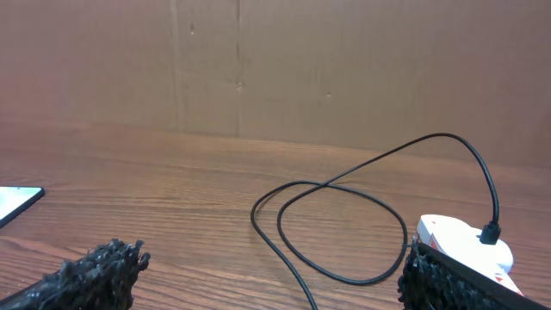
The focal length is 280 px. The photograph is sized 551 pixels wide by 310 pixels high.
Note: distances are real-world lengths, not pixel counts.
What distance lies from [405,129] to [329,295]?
0.416m

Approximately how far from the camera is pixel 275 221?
0.385 metres

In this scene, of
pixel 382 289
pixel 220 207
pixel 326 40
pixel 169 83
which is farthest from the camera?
pixel 169 83

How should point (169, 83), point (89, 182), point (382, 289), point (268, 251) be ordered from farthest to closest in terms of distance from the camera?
point (169, 83) → point (89, 182) → point (268, 251) → point (382, 289)

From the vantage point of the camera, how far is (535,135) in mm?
548

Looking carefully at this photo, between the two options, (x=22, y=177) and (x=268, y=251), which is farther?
(x=22, y=177)

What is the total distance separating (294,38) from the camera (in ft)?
1.781

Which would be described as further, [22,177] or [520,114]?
[520,114]

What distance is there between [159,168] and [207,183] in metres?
0.105

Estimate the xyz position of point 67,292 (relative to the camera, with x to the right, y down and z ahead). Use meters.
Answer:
(-0.047, 0.032, 0.063)

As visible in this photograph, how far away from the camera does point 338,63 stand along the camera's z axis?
54.9 centimetres

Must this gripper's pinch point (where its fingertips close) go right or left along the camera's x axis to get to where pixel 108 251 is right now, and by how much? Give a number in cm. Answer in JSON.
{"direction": "left", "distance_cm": 4.7}

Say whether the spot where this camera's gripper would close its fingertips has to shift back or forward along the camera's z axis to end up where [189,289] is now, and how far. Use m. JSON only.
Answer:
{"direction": "forward", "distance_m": 0.191}

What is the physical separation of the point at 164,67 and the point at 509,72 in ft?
2.222

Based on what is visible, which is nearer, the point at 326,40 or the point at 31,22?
the point at 326,40

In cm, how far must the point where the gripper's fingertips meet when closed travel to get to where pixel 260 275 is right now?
23.2

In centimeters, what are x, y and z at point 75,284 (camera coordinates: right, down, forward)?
(-4.7, 3.1, 6.6)

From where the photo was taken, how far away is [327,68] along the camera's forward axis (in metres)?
0.555

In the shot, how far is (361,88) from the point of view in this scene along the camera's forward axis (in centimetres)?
56.1

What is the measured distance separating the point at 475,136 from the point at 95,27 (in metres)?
0.826

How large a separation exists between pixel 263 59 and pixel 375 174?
31.3cm

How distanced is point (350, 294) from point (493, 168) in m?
0.465

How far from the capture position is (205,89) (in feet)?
2.001

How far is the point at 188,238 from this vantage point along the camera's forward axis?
0.349 meters

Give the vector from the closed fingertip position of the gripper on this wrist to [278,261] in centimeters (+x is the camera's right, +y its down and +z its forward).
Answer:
(0.6, 8.9, 22.8)

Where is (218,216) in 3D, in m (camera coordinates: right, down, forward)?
(-0.077, 0.088, 0.390)

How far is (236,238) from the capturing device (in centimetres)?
35.3
